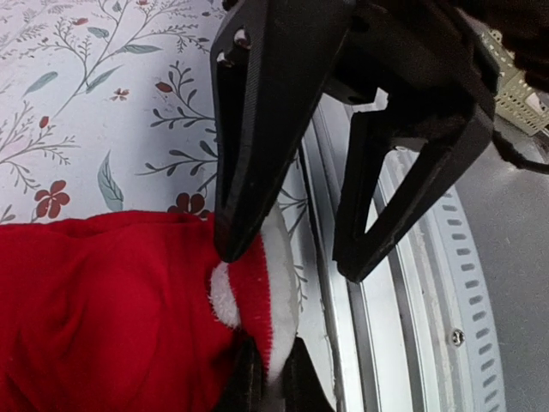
The distance from the camera to the surface at 406,261 comes out to 6 inches.
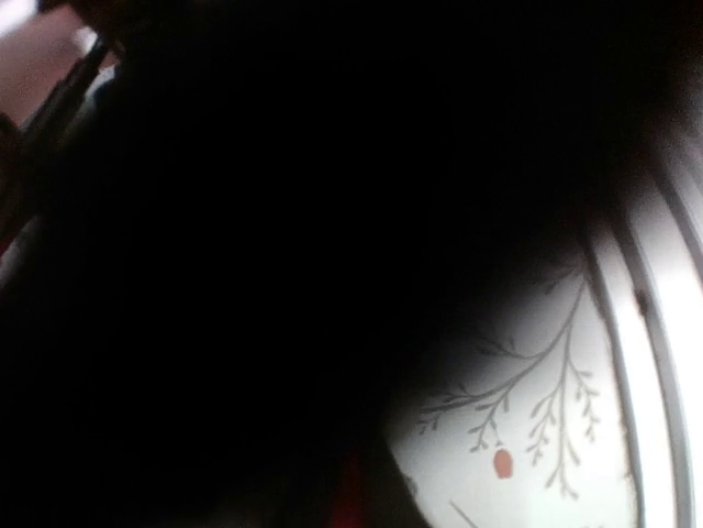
The distance from the camera to the surface at 529,212 comes out to 5 inches.
